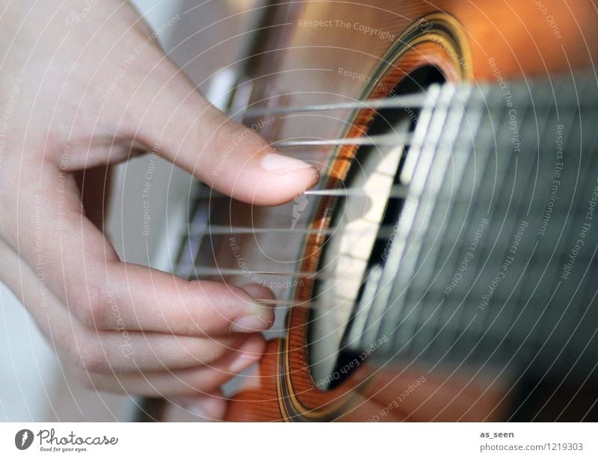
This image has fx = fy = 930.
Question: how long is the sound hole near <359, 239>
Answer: Around 83 millimetres

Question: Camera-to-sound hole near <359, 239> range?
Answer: Around 234 millimetres

